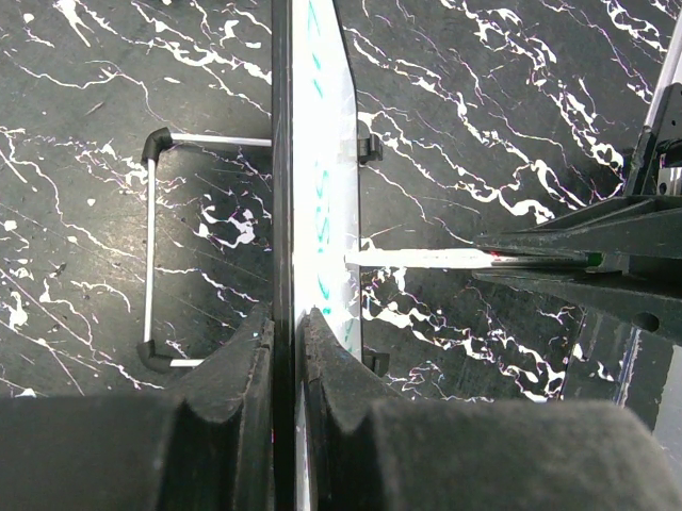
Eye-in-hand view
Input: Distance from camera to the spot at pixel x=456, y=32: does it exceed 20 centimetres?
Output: yes
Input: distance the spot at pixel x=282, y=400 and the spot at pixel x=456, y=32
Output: It comes to 40.5 centimetres.
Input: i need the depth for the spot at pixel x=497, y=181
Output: Somewhere near 42.4 centimetres.
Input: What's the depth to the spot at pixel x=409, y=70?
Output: Close to 39.7 centimetres.
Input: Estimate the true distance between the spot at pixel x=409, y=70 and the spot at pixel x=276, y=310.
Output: Best guess: 32.9 centimetres.
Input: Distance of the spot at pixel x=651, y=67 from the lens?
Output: About 53.2 centimetres from the camera.
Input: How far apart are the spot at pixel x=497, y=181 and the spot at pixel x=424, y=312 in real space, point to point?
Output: It's about 14.0 centimetres.
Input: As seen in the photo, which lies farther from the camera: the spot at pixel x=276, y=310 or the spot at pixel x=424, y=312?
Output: My answer is the spot at pixel x=424, y=312.
